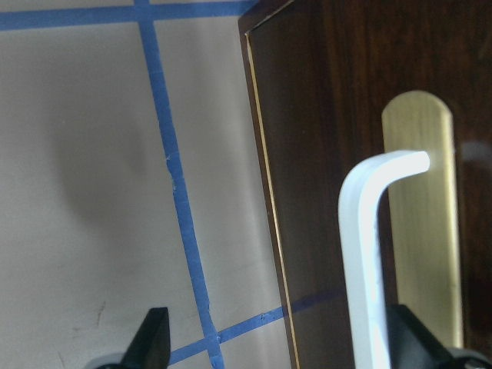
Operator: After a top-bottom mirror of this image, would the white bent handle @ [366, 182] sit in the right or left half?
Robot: right
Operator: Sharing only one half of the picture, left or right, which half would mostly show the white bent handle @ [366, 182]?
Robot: right
